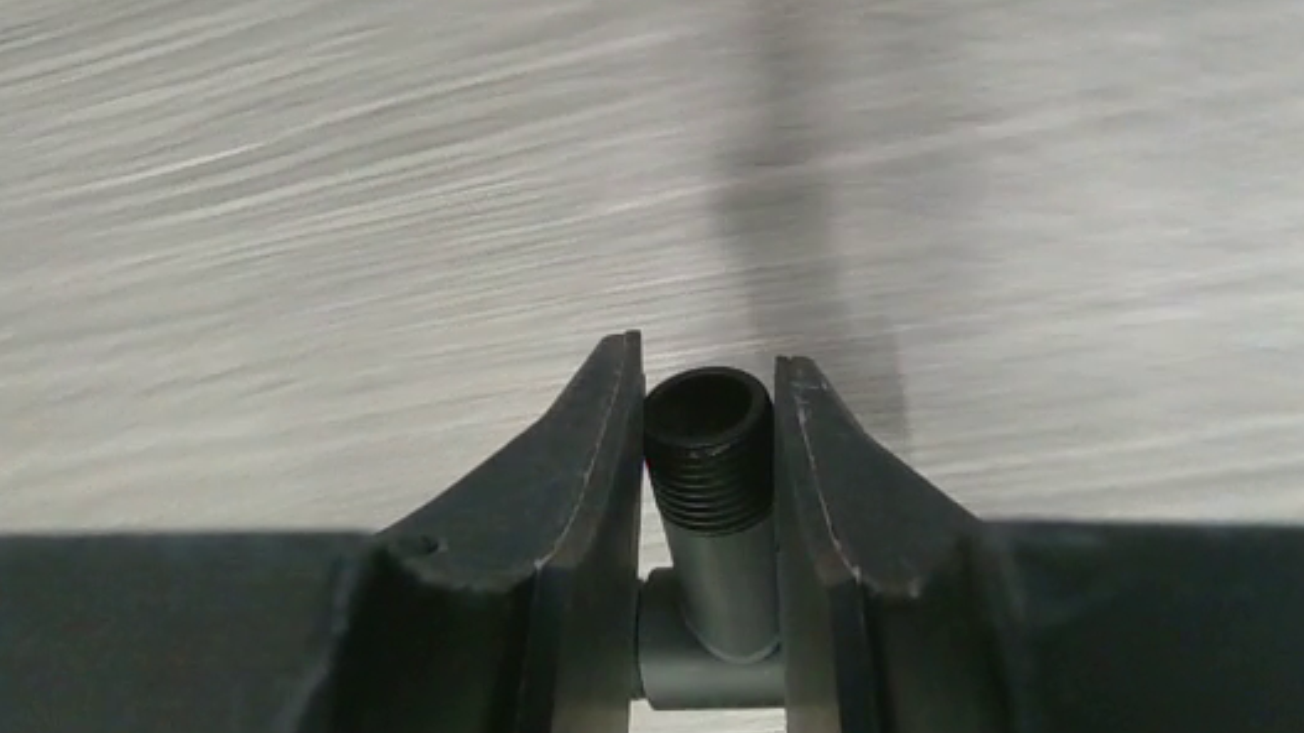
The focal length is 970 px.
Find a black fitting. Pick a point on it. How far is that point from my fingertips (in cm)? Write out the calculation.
Where the fingertips would meet: pixel (710, 371), depth ≈ 14.9 cm
Black fitting: pixel (711, 414), depth ≈ 14.3 cm
Forward = object depth − fingertip depth = 14.3 − 14.9 = -0.6 cm
Right of the fingertips ≈ 0.0 cm
Down from the fingertips ≈ 0.6 cm
Straight-line distance = √(forward² + right² + down²) = √((-0.6)² + 0.0² + 0.6²) = 0.8 cm
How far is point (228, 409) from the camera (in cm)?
23.8
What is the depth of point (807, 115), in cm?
19.7
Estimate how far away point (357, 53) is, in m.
0.21
